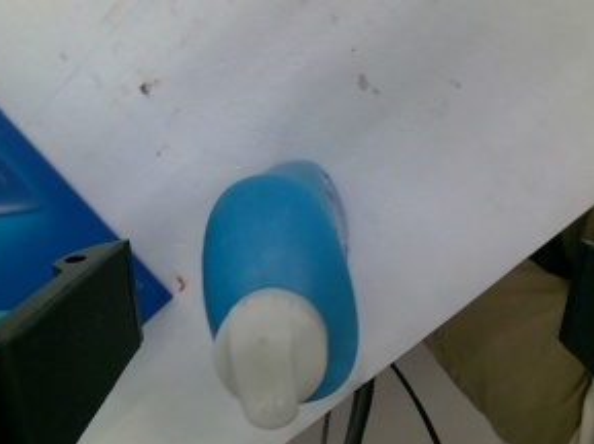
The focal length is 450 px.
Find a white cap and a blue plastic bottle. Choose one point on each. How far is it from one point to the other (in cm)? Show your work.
White cap: pixel (270, 344), depth ≈ 12.0 cm
Blue plastic bottle: pixel (278, 286), depth ≈ 13.8 cm
Gap across the image ≈ 1.4 cm
Depth gap = 13.8 − 12.0 = 1.8 cm
Straight-line distance = √(gap across the image² + depth gap²) = √(1.4² + 1.8²) = 2.3 cm
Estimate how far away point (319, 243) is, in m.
0.149
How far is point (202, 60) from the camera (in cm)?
29.1
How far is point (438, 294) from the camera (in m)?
0.317
